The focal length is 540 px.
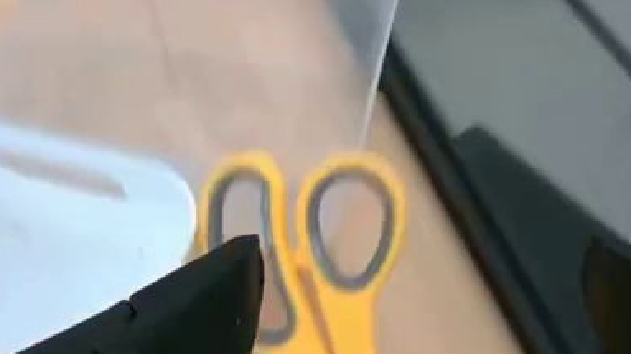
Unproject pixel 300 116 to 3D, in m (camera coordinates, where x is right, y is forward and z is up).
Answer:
(-0.008, 0.310, 0.035)

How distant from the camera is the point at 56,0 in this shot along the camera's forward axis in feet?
1.177

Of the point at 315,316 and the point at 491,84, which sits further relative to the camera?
the point at 491,84

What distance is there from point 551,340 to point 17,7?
1.200 ft

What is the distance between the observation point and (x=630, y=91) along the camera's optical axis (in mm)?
1459

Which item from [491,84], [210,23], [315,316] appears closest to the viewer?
[315,316]

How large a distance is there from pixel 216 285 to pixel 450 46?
1.571m

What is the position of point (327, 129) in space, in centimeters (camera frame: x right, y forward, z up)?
(0.7, 30.5, 2.7)

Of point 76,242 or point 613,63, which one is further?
point 613,63

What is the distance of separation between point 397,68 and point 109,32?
0.180 m

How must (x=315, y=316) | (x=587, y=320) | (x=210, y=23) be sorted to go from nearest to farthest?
(x=315, y=316) → (x=587, y=320) → (x=210, y=23)

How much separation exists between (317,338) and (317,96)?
172 mm

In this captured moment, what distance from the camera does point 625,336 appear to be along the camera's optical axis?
8.6cm

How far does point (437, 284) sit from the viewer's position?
257mm

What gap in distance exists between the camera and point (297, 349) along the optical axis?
0.588 feet

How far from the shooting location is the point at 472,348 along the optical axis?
0.788 ft

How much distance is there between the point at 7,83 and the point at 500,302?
11.62 inches

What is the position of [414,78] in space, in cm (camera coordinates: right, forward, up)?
(5.9, 30.9, 5.8)

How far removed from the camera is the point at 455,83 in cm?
146.4

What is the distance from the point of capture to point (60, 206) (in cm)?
25.2

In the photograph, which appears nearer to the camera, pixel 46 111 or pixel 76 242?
pixel 76 242

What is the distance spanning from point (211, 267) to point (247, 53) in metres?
0.263

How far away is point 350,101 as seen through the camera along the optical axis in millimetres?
316
